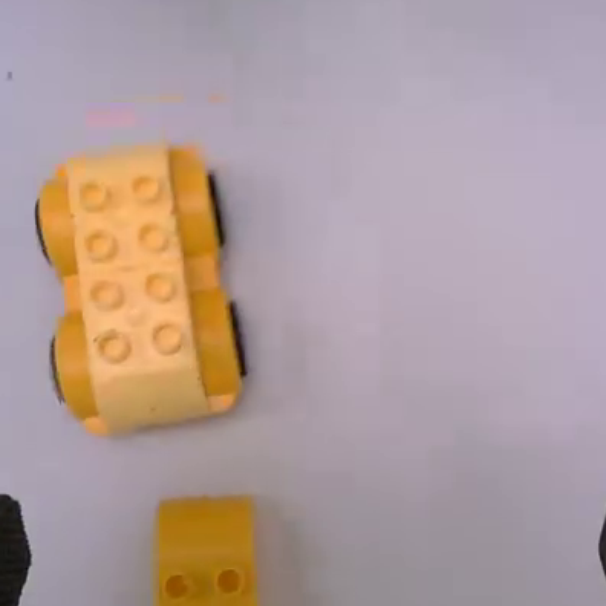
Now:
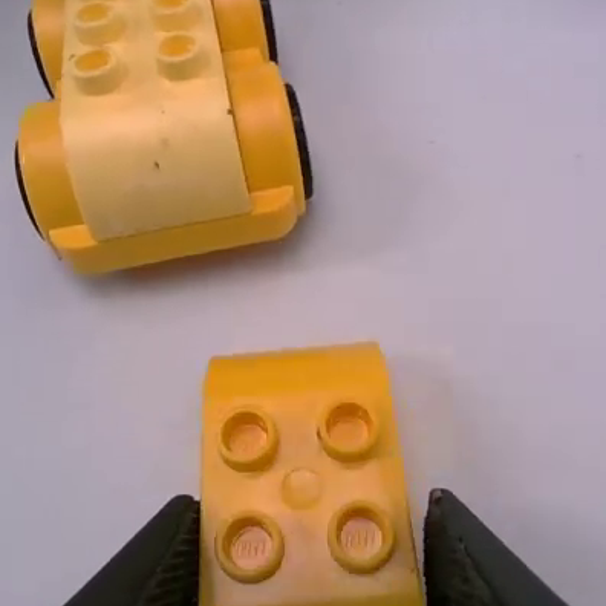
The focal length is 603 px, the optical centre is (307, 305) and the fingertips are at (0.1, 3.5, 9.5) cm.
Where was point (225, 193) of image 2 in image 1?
[192, 407]
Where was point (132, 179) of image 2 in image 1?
[136, 414]
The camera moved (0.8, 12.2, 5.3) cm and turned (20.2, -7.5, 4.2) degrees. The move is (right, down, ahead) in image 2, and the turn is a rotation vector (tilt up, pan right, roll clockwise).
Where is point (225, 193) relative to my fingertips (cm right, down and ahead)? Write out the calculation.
Same point in image 1: (192, 407)
Lens distortion: small
With the camera's turn undone = (192, 407) rotated by (-20.2, 7.5, -4.2) degrees = (280, 653)
Shift in y = 653 − 193 = 460 px
Pixels from centre = 653 − 305 = 348 px
Depth = (focal length × move down − pixels from centre × move ahead) / shift = (603 × 12.2 − 348 × 5.3) / 460 = (7356.6 − 1844.4) / 460 = 5512.2 / 460 = 12.0 cm
Right of the camera = (x − centre x) × depth / focal length = (225 − 307) × 12.0 / 603 = -1.6 cm
Down from the camera = (y − centre y) × depth / focal length = (193 − 305) × 12.0 / 603 = -2.2 cm
Offset = (right, down, depth) − fingertips = (-1.6, -2.2, 12.0) − (0.1, 3.5, 9.5) = (-1.7, -5.7, 2.5) cm
Would the fingertips close on that exact spot? no
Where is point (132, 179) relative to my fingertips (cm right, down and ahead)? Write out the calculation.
Same point in image 1: (136, 414)
Lens distortion: small
With the camera's turn undone = (136, 414) rotated by (-20.2, 7.5, -4.2) degrees = (219, 664)
Shift in y = 664 − 179 = 485 px
Pixels from centre = 664 − 305 = 359 px
Depth = (focal length × move down − pixels from centre × move ahead) / shift = (603 × 12.2 − 359 × 5.3) / 485 = (7356.6 − 1902.7) / 485 = 5453.9 / 485 = 11.2 cm
Right of the camera = (x − centre x) × depth / focal length = (132 − 307) × 11.2 / 603 = -3.3 cm
Down from the camera = (y − centre y) × depth / focal length = (179 − 305) × 11.2 / 603 = -2.3 cm
Offset = (right, down, depth) − fingertips = (-3.3, -2.3, 11.2) − (0.1, 3.5, 9.5) = (-3.4, -5.8, 1.7) cm
Would the fingertips close on that exact spot? no
